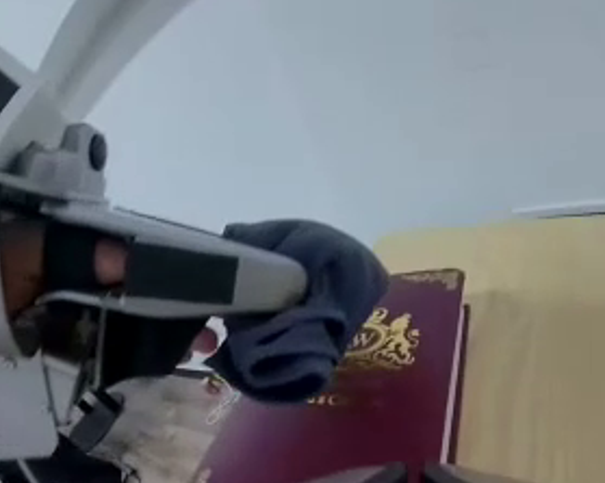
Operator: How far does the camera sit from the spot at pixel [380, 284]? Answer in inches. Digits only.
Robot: 7
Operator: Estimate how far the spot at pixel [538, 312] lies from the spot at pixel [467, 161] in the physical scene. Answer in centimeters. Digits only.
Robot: 34
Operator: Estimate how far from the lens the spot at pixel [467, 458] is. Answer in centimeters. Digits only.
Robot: 15
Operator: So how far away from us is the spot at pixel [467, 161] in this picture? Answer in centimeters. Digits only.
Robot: 49
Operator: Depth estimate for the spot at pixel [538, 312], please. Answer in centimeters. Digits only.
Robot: 22
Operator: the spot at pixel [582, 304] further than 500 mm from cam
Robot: no
